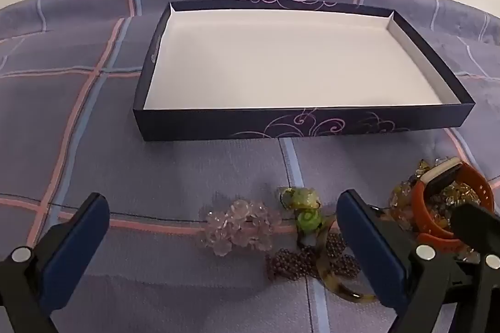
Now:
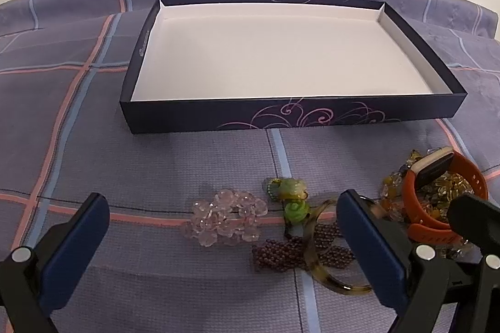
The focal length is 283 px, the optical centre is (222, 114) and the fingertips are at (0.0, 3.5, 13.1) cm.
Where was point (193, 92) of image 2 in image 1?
[206, 101]
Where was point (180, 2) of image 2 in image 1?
[190, 8]
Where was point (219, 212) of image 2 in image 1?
[234, 222]
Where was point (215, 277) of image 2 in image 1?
[229, 286]
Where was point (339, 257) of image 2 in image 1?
[350, 265]
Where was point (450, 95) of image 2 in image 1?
[458, 104]
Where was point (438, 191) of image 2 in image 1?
[446, 200]
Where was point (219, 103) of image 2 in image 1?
[233, 112]
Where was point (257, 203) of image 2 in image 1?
[271, 213]
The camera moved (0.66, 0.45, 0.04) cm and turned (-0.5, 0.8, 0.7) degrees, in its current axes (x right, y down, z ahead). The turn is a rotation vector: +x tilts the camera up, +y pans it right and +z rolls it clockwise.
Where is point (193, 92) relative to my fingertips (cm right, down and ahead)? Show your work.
Match in image 1: (206, 101)
Lens distortion: small
Without the rotation = (206, 101) rotated by (0.5, -0.8, -0.7) degrees = (202, 99)
Shift in x = 202 - 193 = 9 px, too small to triangulate
Estimated depth ~ 23.2 cm
Right of the camera = (x - centre x) * depth / focal length = (193 - 222) * 23.2 / 283 = -2.4 cm
Down from the camera = (y - centre y) * depth / focal length = (92 - 114) * 23.2 / 283 = -1.8 cm
From the fingertips = (right, down, depth) - fingertips = (-2.4, -1.8, 23.2) - (0.0, 3.5, 13.1) = (-2.4, -5.3, 10.1) cm
If I closed now, would that point be between the fingertips? no
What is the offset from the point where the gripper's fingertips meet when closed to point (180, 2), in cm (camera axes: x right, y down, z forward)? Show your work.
Match in image 1: (190, 8)
Lens distortion: small
Without the rotation = (190, 8) rotated by (0.5, -0.8, -0.7) degrees = (185, 5)
Shift in x = 185 - 180 = 5 px, too small to triangulate
Estimated depth ~ 31.7 cm
Right of the camera ~ -5.0 cm
Down from the camera ~ -13.3 cm
From the fingertips = (right, down, depth) - fingertips = (-5.0, -13.3, 31.7) - (0.0, 3.5, 13.1) = (-5.0, -16.8, 18.6) cm
If I closed now, would that point be between the fingertips? no
